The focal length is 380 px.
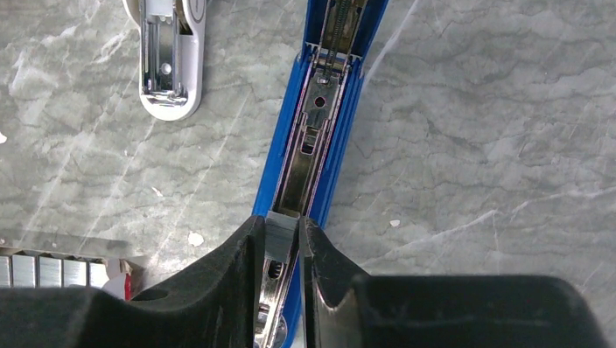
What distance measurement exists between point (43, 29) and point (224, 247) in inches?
6.01

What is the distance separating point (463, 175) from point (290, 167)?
84 mm

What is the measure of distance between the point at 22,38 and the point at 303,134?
0.147 meters

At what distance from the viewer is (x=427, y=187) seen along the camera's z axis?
0.589ft

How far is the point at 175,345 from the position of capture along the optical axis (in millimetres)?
50

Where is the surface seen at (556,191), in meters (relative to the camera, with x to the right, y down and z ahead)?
(0.115, 0.008, 0.178)

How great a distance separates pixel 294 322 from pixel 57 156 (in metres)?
0.142

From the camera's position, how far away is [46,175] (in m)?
0.186

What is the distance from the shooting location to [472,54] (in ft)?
0.562

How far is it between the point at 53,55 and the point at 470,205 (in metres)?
0.211

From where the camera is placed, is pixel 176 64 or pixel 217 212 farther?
pixel 217 212

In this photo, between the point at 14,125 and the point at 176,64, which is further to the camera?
the point at 14,125

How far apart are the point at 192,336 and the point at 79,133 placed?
0.555 feet

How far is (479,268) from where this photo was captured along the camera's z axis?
0.184 metres

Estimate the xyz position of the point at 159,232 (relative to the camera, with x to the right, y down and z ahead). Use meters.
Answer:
(-0.075, 0.029, 0.188)

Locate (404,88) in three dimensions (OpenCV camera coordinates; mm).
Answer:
(44, -39, 174)

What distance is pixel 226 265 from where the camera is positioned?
0.307 ft

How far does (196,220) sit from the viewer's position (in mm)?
186

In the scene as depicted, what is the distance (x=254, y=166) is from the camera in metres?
0.181

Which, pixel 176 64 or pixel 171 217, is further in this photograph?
pixel 171 217

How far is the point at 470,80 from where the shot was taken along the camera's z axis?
0.567ft
